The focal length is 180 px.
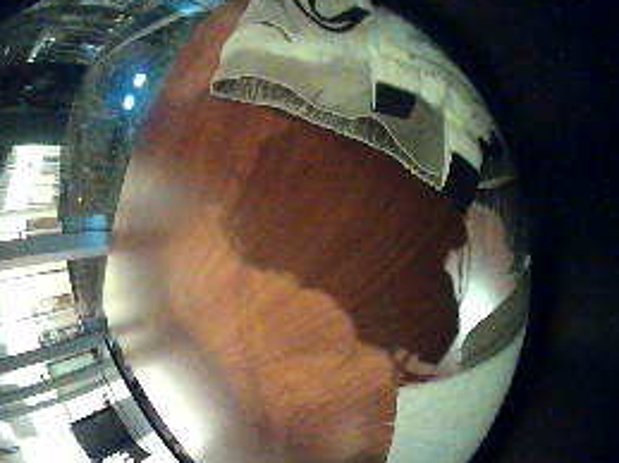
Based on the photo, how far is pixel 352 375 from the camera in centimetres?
13.0

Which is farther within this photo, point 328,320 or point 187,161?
point 187,161

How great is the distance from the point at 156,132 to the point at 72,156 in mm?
512

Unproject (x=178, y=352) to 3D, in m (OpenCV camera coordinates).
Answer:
(-0.174, 0.180, 0.173)

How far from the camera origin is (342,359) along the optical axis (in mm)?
133

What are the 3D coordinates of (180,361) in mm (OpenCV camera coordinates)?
(-172, 198, 172)

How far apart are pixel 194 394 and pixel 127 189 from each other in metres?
0.392

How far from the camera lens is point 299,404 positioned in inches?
5.33

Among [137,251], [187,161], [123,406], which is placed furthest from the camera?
[123,406]

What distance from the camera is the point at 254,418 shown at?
0.143 meters

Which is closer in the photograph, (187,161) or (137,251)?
(187,161)

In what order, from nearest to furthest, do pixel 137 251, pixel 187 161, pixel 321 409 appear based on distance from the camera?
pixel 321 409, pixel 187 161, pixel 137 251

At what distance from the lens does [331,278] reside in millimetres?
139

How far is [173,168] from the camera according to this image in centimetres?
17.9

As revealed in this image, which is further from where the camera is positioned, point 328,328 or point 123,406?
point 123,406

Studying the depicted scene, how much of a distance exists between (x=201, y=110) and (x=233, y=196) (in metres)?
0.123

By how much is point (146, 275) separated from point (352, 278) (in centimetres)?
28.3

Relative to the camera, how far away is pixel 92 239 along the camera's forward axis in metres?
0.417

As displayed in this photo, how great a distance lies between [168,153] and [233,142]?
0.360 ft

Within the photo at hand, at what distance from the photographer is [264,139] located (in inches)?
6.03

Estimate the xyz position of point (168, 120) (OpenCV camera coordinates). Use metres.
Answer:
(-0.170, -0.174, 0.184)

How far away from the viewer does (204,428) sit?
15.8cm

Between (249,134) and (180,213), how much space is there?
11.9 cm
